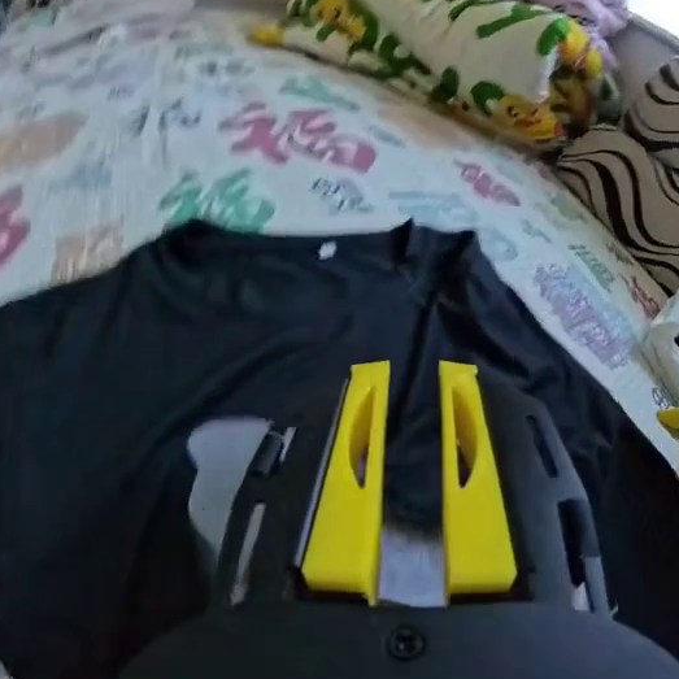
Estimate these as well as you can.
What's the distance from my viewpoint to point column 509, row 549? Reply in plain English. I'd estimate 2.3 inches.
depth of the patterned duvet at pixel column 436, row 52
Reply in plain English. Somewhere near 27.2 inches.
From this vantage point, how far off is point column 410, row 185? Reply in plain English. Maybe 18.2 inches.
Which one is closer to the lens, point column 567, row 281 or point column 203, row 239, in this image? Reply in plain English. Point column 203, row 239 is nearer.
Depth to point column 609, row 81, please. Reply in plain English. It's roughly 26.7 inches from the lens.
